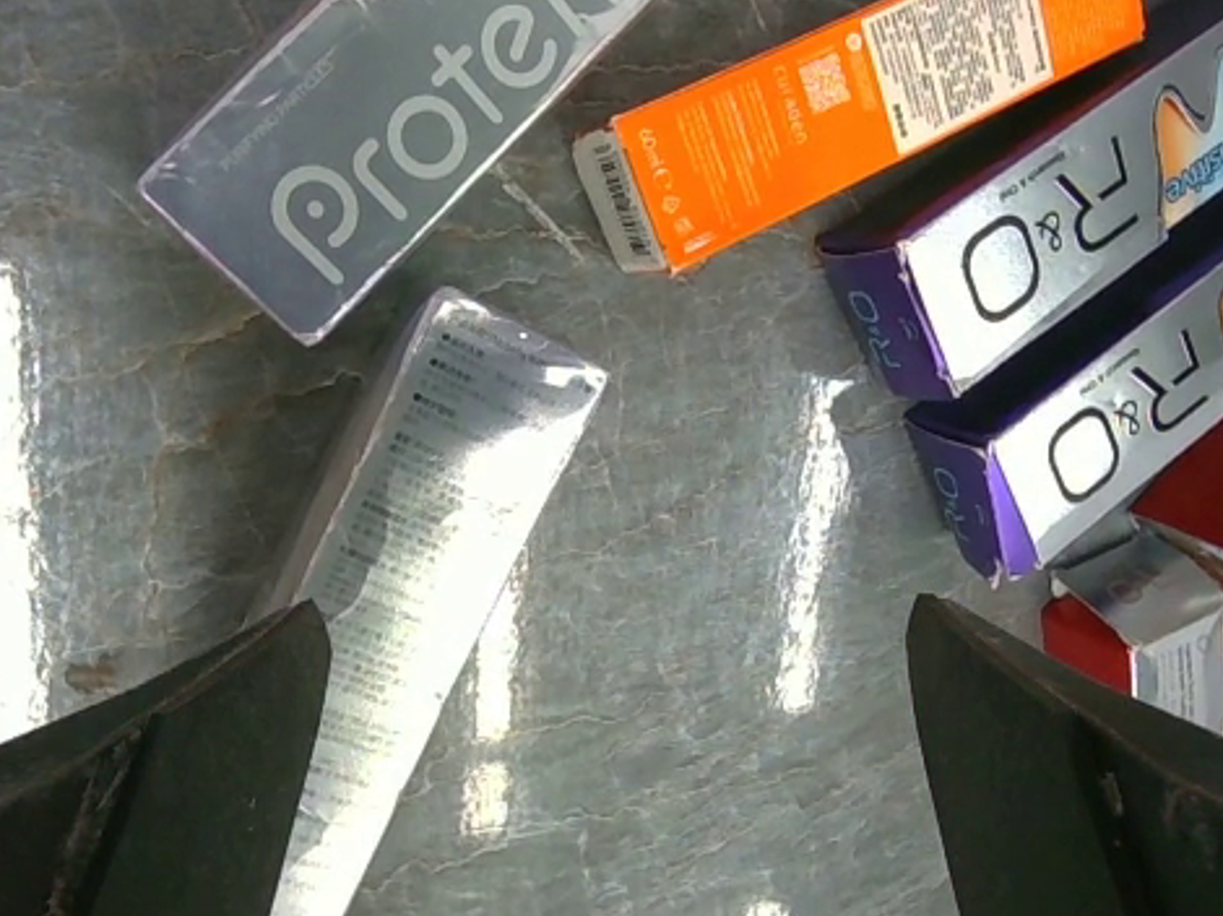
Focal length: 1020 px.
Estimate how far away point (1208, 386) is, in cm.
30.7
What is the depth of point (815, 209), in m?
0.288
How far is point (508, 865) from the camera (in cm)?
30.0
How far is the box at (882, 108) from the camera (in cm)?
25.0
